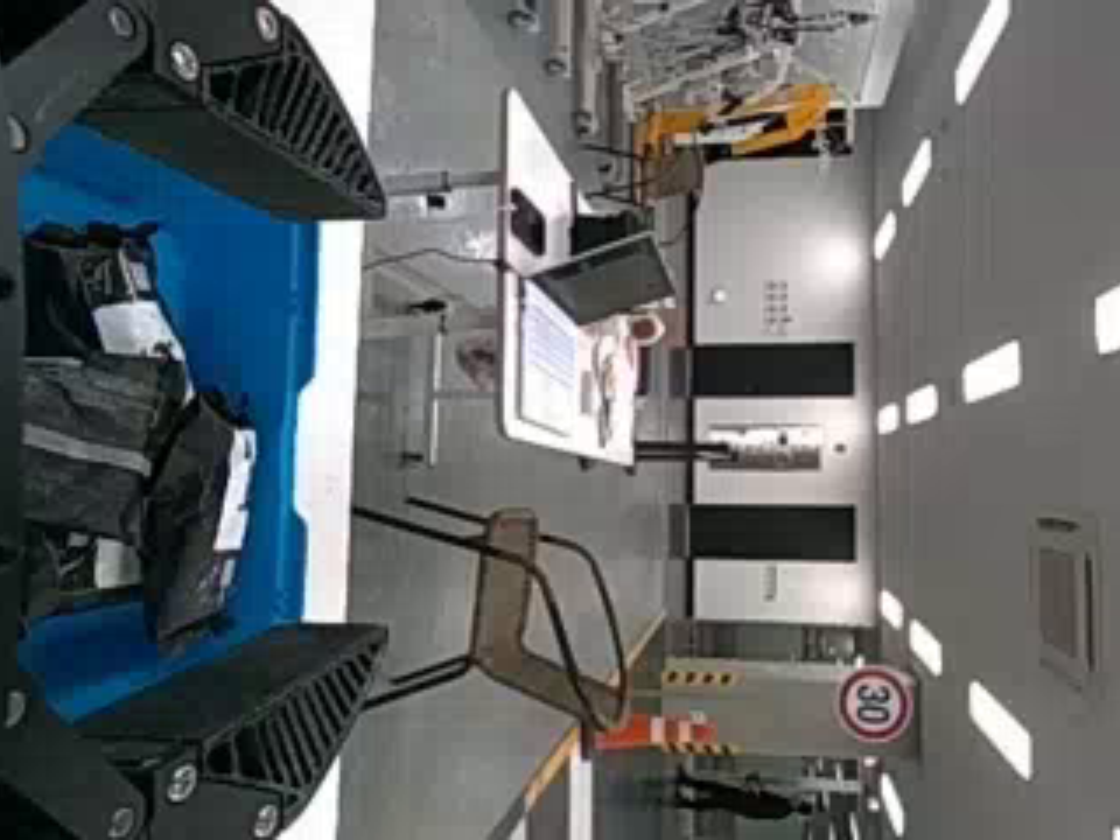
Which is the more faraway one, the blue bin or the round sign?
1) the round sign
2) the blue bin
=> 1) the round sign
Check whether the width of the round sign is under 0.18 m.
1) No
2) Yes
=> 1) No
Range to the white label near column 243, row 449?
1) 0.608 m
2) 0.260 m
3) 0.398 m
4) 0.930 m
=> 3) 0.398 m
